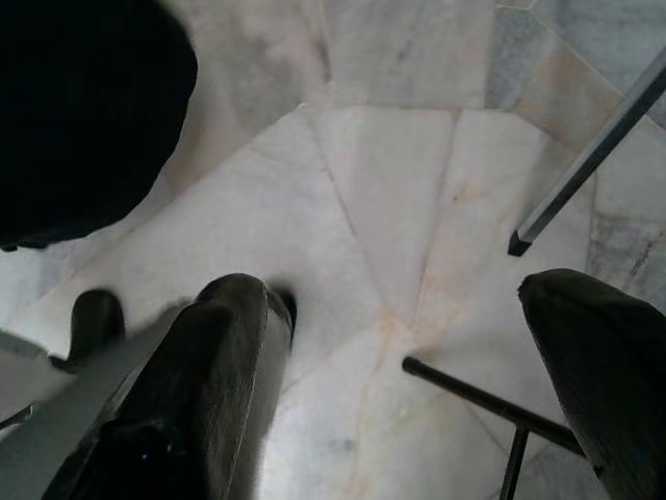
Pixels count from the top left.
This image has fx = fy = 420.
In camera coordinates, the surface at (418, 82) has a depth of 25.5 in.
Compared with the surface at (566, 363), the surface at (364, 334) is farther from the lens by 21.6 in.
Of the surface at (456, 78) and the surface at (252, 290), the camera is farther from the surface at (456, 78).
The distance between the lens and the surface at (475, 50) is 25.8 in.
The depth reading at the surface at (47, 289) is 23.7 in.
